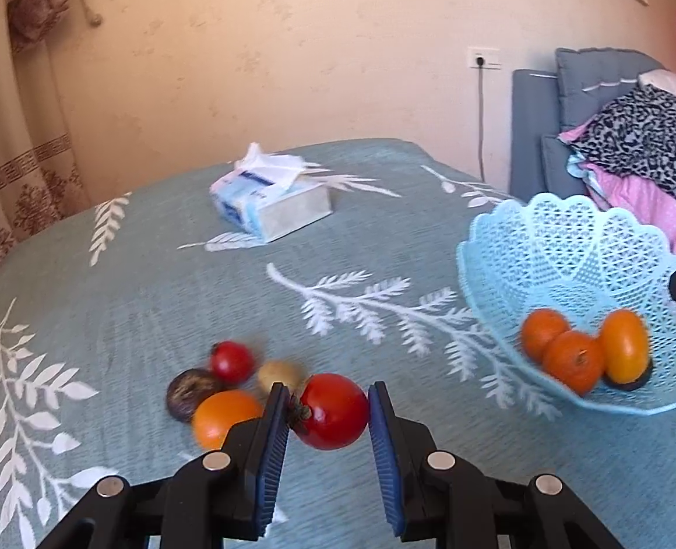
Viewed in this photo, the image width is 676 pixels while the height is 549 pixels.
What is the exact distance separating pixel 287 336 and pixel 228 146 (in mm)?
987

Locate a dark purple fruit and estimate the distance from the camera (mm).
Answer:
[188,393], 199 mm

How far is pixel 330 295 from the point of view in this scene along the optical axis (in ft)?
0.979

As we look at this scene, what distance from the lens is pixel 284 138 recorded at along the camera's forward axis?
3.702 ft

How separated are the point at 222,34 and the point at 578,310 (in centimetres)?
114.6

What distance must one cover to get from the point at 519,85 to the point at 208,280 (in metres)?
1.554

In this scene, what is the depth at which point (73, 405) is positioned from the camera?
21.2 centimetres

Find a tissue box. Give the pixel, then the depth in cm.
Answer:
(268, 200), 35.9 cm

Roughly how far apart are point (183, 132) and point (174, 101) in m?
0.109

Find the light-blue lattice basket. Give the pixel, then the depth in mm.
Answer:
(566, 243), 281 mm

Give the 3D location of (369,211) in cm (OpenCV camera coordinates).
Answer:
(3.6, -7.3, 41.2)

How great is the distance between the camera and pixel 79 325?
0.951ft

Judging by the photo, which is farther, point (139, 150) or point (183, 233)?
point (139, 150)

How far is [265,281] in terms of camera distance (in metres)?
0.321

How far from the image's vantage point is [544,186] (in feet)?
4.426

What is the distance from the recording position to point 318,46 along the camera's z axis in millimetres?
1008

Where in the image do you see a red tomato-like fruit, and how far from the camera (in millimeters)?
[334,411], 108 millimeters

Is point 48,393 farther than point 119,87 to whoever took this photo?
No

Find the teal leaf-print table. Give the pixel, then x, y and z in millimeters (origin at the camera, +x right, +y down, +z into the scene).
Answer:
(158,278), at (-186, 2, 340)

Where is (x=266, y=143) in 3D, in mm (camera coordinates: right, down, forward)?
(-234, -435, 1117)

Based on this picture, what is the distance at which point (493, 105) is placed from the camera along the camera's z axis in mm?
1323

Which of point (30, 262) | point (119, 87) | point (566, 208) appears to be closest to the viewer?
point (566, 208)

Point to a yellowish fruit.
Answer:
(278, 376)
